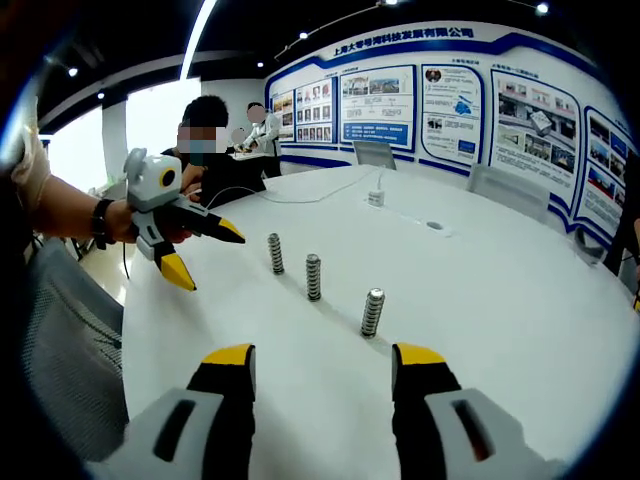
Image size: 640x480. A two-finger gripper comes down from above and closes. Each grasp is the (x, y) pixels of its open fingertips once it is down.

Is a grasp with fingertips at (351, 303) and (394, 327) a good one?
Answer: Yes

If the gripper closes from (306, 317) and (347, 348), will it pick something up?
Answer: No

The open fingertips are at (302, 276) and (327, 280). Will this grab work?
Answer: Yes

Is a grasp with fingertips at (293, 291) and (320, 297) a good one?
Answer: No

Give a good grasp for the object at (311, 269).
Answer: [[303, 287], [323, 273]]

